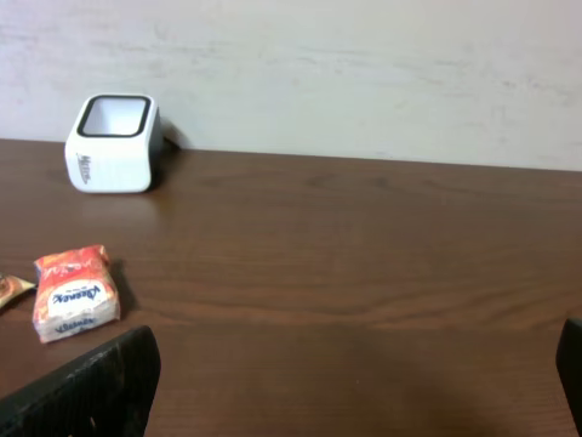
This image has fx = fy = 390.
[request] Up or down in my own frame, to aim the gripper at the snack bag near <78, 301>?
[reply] down
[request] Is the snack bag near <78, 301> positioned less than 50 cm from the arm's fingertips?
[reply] yes
